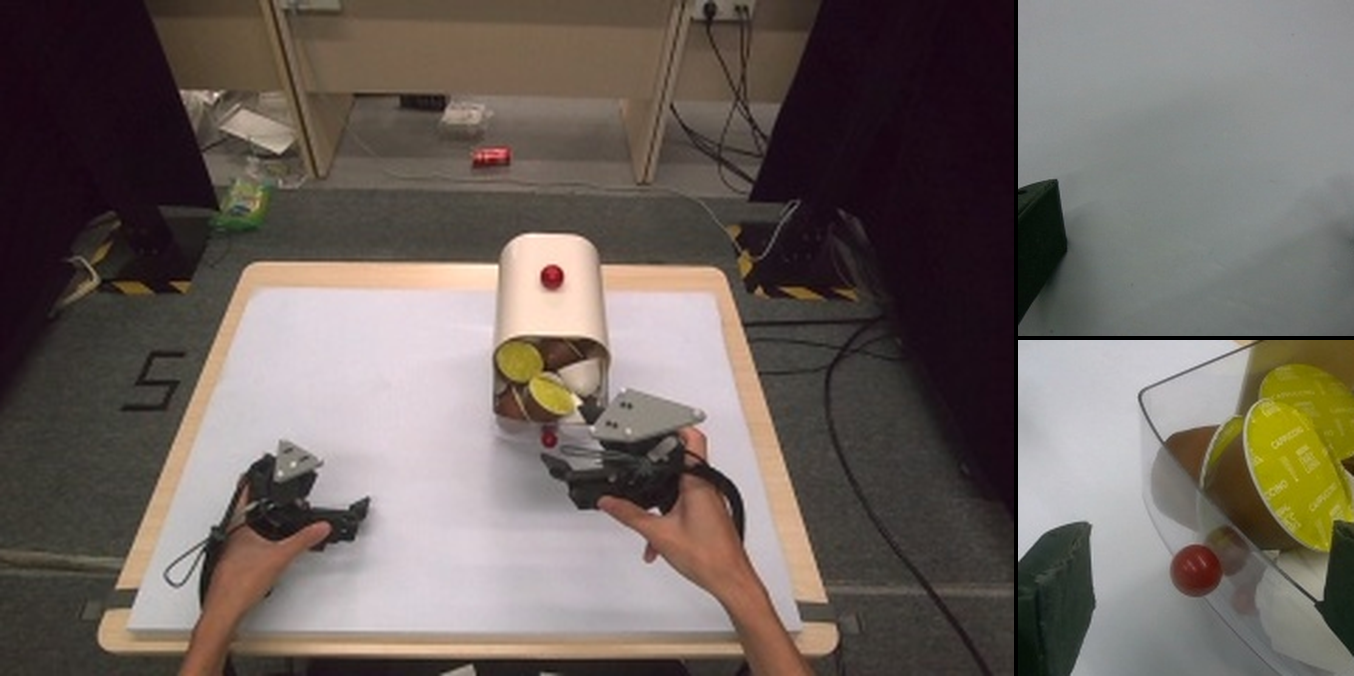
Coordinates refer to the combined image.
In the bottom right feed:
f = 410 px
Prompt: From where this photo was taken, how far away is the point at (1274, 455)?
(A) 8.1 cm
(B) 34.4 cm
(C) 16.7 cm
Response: (C) 16.7 cm

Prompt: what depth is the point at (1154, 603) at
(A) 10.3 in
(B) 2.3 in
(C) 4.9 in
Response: (A) 10.3 in

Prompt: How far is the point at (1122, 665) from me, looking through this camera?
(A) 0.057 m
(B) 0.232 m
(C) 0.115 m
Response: (B) 0.232 m

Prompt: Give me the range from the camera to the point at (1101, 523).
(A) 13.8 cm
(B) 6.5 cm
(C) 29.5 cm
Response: (C) 29.5 cm

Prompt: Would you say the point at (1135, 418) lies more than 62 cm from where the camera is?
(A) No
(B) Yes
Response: (A) No

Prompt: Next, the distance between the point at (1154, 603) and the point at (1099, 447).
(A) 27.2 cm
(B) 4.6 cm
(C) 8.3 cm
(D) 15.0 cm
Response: (D) 15.0 cm

